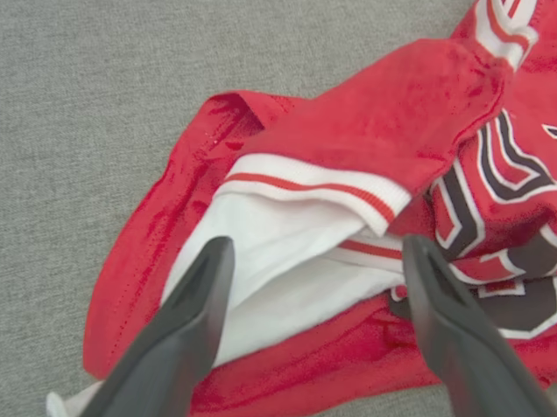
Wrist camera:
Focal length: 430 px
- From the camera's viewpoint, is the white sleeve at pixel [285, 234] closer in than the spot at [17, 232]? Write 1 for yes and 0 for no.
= 1
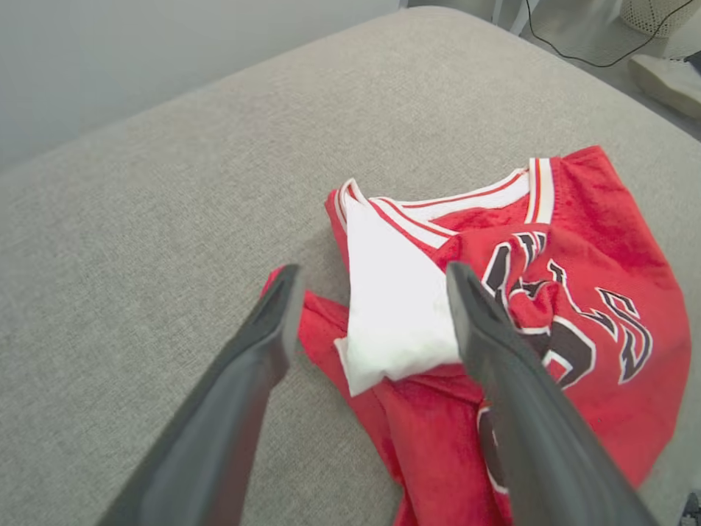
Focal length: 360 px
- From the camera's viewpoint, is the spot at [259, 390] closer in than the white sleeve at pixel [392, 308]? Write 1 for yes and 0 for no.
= 1
